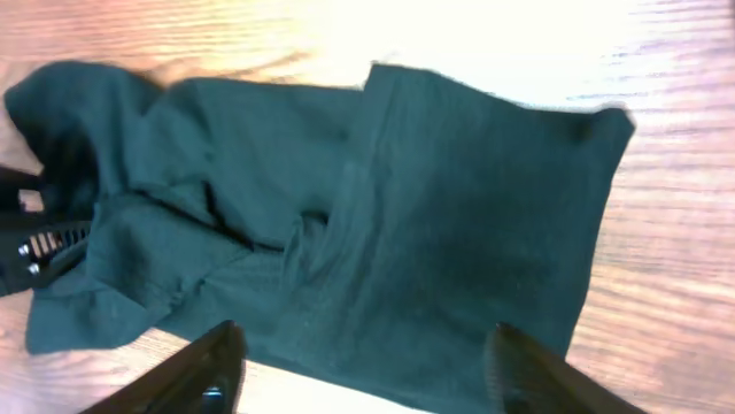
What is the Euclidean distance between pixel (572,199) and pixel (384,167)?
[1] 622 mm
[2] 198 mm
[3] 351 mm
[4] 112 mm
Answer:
4
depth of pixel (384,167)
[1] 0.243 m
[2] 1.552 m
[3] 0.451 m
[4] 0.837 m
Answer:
1
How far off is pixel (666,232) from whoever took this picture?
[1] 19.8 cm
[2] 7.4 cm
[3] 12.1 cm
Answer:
1
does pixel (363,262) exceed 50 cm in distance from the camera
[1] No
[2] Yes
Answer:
1
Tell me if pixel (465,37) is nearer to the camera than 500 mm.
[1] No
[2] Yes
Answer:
2
